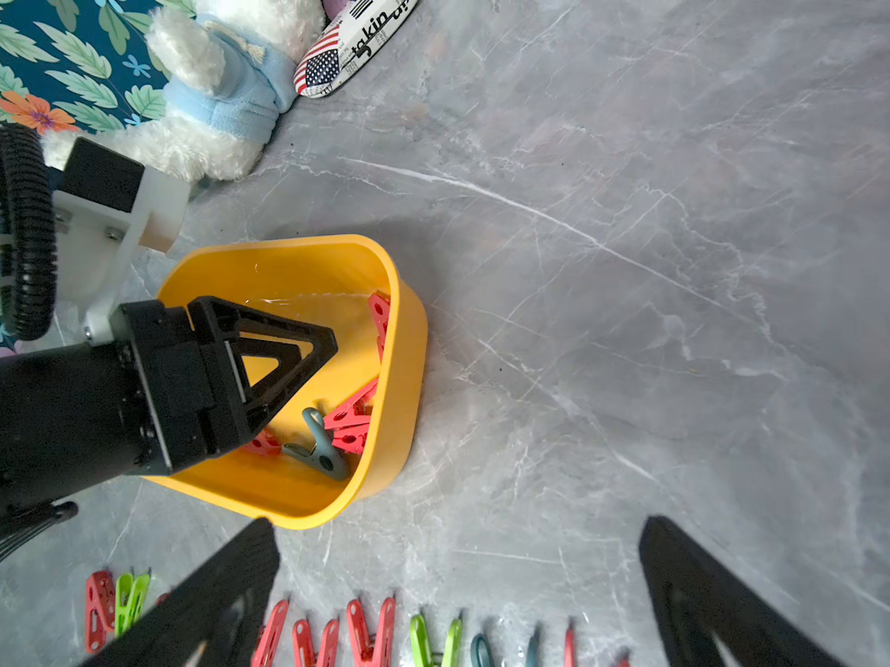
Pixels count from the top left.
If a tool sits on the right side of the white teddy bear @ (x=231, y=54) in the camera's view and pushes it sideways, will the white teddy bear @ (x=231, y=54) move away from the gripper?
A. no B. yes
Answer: B.
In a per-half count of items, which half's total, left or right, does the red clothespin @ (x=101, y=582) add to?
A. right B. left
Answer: B.
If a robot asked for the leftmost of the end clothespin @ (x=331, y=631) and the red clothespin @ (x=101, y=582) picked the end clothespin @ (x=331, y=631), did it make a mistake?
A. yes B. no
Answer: A.
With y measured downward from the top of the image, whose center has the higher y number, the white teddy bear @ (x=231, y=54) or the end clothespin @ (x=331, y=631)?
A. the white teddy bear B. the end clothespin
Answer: B.
